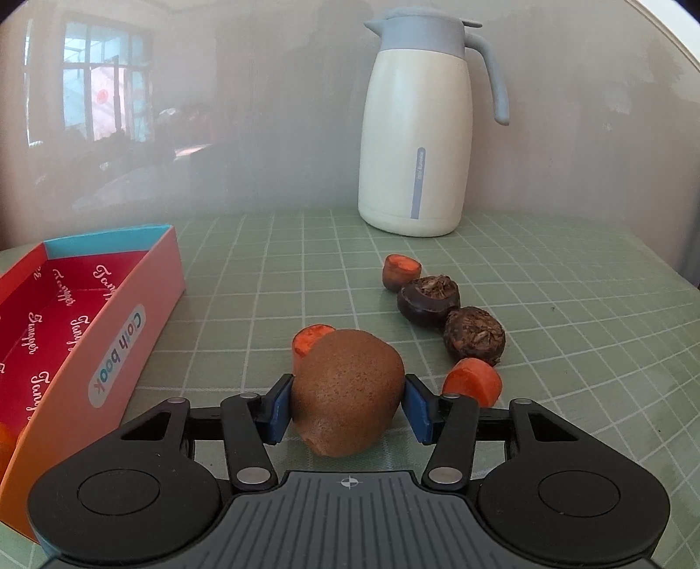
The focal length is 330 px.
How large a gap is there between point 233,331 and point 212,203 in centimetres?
29.3

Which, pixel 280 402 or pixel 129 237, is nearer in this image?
pixel 280 402

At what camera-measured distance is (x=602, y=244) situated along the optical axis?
0.393m

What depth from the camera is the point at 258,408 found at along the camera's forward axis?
10.0cm

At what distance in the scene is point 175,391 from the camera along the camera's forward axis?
165 mm

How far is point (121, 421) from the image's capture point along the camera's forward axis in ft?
0.463

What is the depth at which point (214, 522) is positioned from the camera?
0.146 ft

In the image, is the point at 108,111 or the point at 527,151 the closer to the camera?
the point at 108,111

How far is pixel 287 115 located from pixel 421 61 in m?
0.195

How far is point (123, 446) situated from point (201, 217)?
39.0 cm

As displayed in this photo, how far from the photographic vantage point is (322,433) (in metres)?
0.120

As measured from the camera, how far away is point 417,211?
329 mm

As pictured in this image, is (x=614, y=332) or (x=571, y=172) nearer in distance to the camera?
(x=614, y=332)

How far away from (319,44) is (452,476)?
45.8 centimetres

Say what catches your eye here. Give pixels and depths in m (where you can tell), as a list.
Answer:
- green checked tabletop (569, 350): 0.202 m
- orange carrot chunk (309, 342)
- brown kiwi (348, 394): 0.122 m
- cream thermos jug (416, 145): 0.294 m
- open pink box (131, 315): 0.162 m

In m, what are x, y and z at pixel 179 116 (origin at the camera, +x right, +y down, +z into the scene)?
(-0.233, -0.256, 0.350)

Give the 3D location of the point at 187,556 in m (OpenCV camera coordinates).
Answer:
(-0.026, 0.040, 0.035)

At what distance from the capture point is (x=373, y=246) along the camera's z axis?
1.077ft
